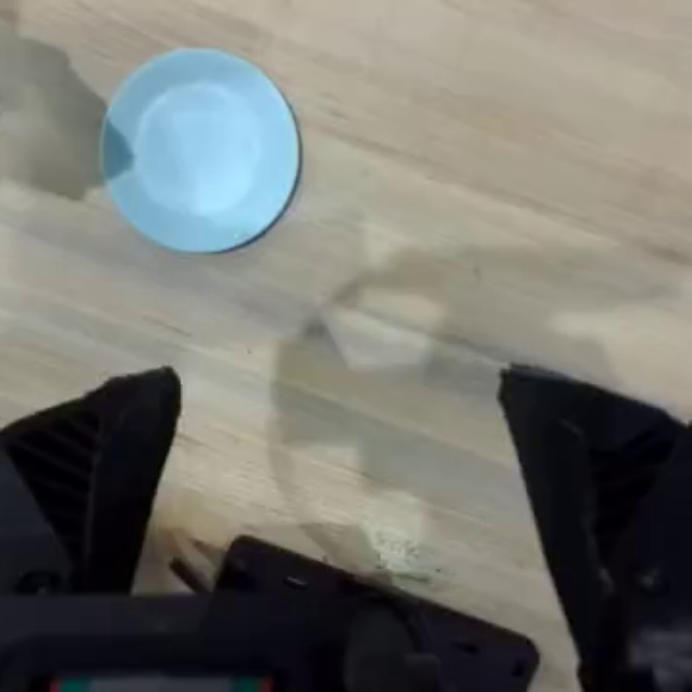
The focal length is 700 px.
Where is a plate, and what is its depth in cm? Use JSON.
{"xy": [200, 145], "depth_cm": 40.6}
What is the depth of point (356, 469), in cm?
42.9
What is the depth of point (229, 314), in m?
0.421
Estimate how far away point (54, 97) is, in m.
0.411
